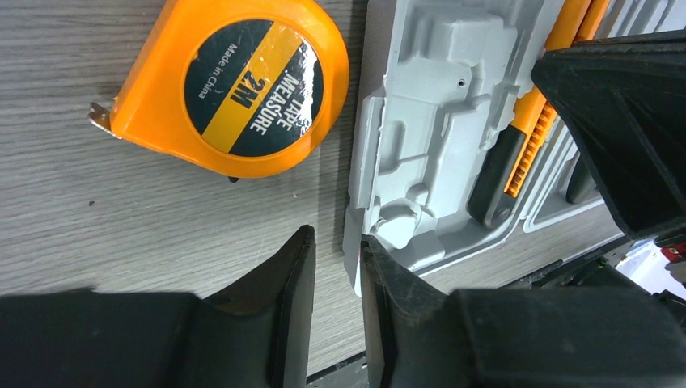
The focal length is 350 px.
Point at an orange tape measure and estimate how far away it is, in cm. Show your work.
Position in the image: (230, 100)
Edge pixels: (145, 44), (339, 112)
Apparent size = √((339 − 145)² + (112 − 44)²) = 206 px
Actual size ≈ 5.8 cm
Depth = focal length × actual size ÷ apparent size = 350 × 5.8 ÷ 206 = 9.9 cm
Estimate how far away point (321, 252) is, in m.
0.19
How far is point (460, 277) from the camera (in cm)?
29.0
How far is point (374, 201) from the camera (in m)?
0.16
